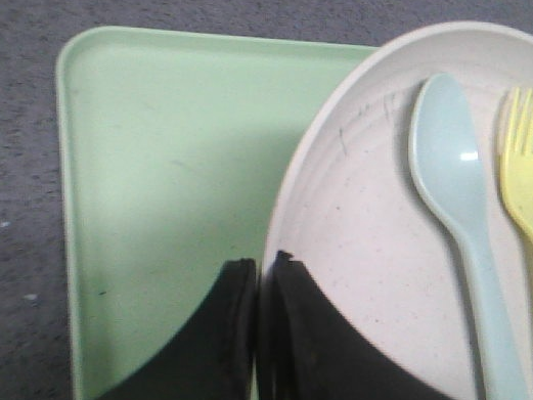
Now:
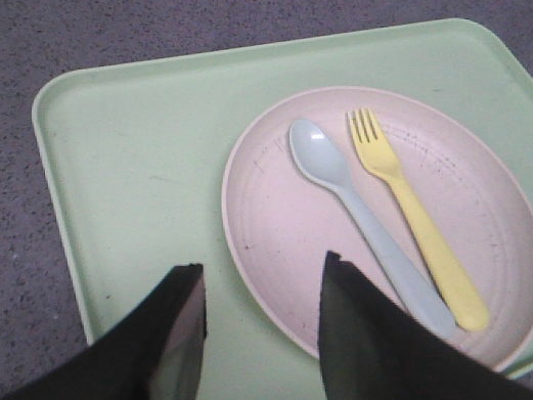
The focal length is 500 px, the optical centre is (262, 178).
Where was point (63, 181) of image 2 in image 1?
[76, 148]
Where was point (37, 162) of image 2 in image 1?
[51, 119]
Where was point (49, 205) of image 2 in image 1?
[55, 171]
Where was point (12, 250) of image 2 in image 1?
[3, 216]
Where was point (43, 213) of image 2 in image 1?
[46, 179]
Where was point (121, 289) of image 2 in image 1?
[119, 283]
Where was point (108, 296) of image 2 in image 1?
[103, 292]
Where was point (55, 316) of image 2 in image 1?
[37, 305]
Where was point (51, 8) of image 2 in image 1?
out of view
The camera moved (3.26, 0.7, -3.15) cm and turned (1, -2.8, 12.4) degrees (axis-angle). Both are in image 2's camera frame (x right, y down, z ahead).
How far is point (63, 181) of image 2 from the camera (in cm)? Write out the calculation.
Match in image 1: (76, 148)
Lens distortion: small
Corrected for the turn = (76, 148) rotated by (-1, 2.8, -12.4) degrees = (102, 194)
Parallax in x = 102 - 63 = 39 px
Pixels from centre = 102 - 262 = -160 px
Depth = (focal length * move right - pixels from centre * move ahead) / parallax = (500 * 3.26 - (-160) * (-3.15)) / 39 = (1630 - 504) / 39 = 1126 / 39 = 28.9 cm
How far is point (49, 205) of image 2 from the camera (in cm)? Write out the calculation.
Match in image 1: (55, 171)
Lens distortion: small
Corrected for the turn = (55, 171) rotated by (-1, 2.8, -12.4) degrees = (87, 221)
Parallax in x = 87 - 49 = 38 px
Pixels from centre = 87 - 262 = -175 px
Depth = (focal length * move right - pixels from centre * move ahead) / parallax = (500 * 3.26 - (-175) * (-3.15)) / 38 = (1630 - 551.25) / 38 = 1078.75 / 38 = 28.4 cm
